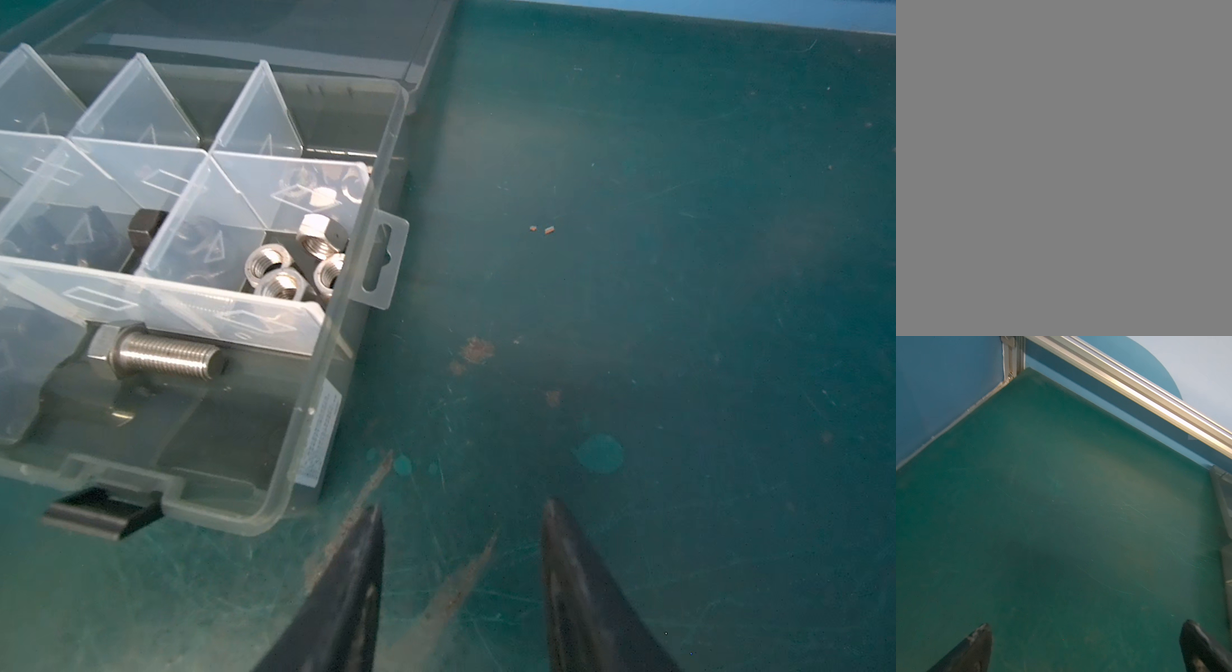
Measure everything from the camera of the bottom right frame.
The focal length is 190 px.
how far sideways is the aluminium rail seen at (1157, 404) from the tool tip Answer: The left/right gap between the gripper fingers and the aluminium rail seen at (1157, 404) measures 12.8 cm to the right.
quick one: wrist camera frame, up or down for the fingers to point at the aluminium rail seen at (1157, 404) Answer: For the fingers to point right at the aluminium rail seen at (1157, 404), the wrist-cam view says move up.
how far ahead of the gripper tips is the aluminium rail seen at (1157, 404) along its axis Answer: The aluminium rail seen at (1157, 404) lies ahead of the gripper tips, along the gripper axis, by 33.0 cm.
